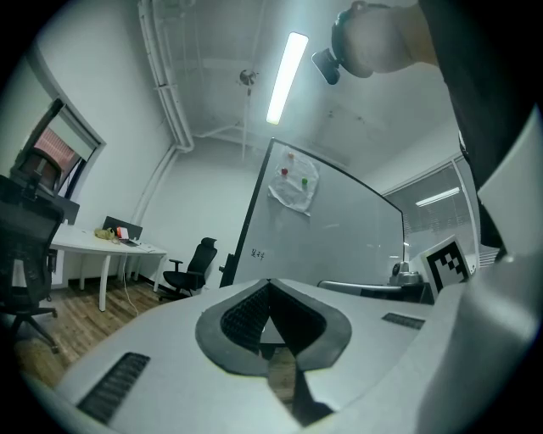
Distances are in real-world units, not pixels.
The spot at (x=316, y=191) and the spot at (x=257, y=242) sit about 36 cm from each other.
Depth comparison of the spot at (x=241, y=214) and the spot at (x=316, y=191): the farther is the spot at (x=241, y=214).
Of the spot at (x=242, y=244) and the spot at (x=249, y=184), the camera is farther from the spot at (x=249, y=184).
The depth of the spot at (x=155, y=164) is 178 cm.
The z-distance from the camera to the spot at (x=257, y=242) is 45 cm.
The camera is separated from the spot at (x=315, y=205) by 55 cm.
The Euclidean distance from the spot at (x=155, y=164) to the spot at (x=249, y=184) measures 188 cm.
